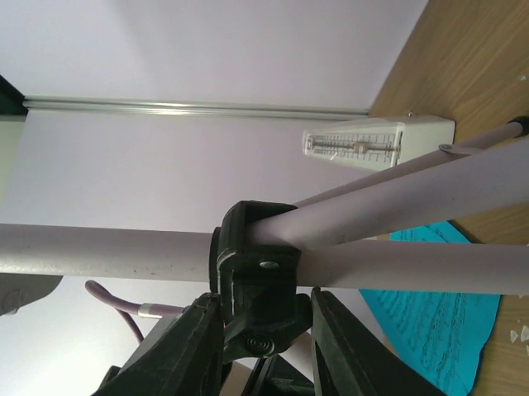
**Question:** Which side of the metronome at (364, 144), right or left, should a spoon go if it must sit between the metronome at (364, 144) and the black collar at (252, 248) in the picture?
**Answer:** left

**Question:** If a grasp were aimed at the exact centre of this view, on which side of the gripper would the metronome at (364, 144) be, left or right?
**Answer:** right

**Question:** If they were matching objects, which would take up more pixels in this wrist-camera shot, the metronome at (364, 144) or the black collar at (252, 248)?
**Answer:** the black collar

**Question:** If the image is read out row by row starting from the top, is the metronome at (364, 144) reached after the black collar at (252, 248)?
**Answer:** no

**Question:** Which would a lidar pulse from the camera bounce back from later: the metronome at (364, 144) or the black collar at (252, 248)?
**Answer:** the metronome

